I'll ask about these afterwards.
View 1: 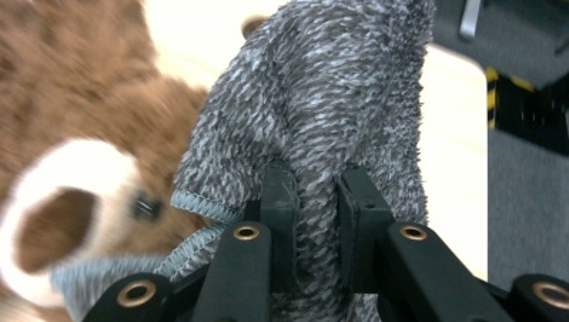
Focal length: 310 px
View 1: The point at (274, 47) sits 0.101 m from the camera.
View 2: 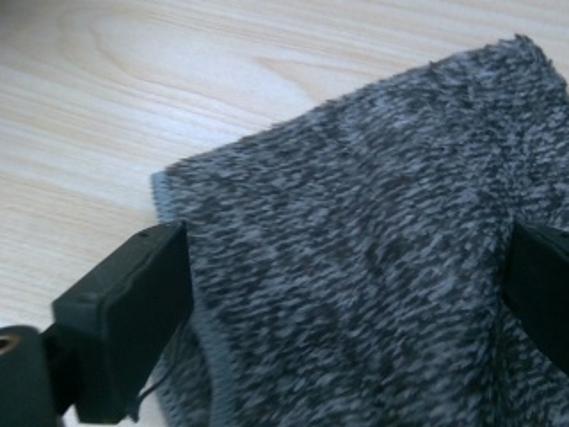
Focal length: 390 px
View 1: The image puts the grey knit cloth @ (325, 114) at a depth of 0.094 m.
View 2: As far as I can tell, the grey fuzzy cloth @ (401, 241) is 0.097 m from the camera.
